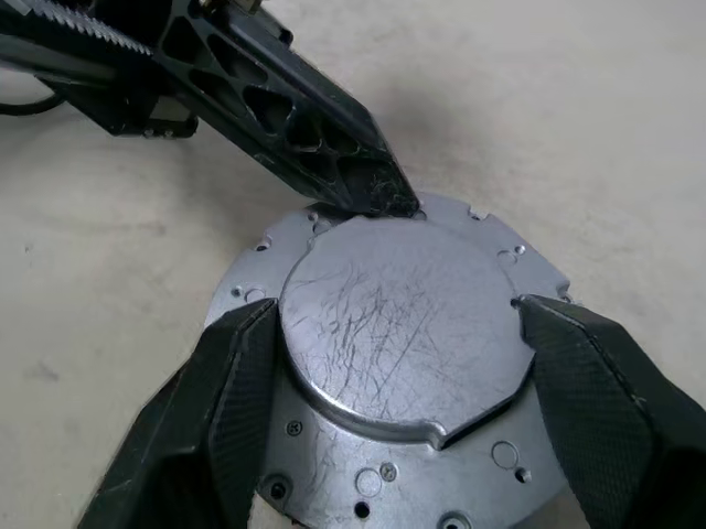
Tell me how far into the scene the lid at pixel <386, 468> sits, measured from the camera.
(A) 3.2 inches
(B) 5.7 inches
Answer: (A) 3.2 inches
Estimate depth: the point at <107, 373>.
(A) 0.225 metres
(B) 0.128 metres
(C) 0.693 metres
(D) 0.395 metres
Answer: (B) 0.128 metres
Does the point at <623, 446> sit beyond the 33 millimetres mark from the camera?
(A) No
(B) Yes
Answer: (B) Yes
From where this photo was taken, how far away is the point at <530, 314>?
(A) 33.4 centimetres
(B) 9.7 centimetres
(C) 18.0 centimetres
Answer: (B) 9.7 centimetres
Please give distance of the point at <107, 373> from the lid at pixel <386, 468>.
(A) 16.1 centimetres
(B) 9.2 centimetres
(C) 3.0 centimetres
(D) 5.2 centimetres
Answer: (B) 9.2 centimetres
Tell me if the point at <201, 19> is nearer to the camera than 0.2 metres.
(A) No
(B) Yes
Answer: (B) Yes
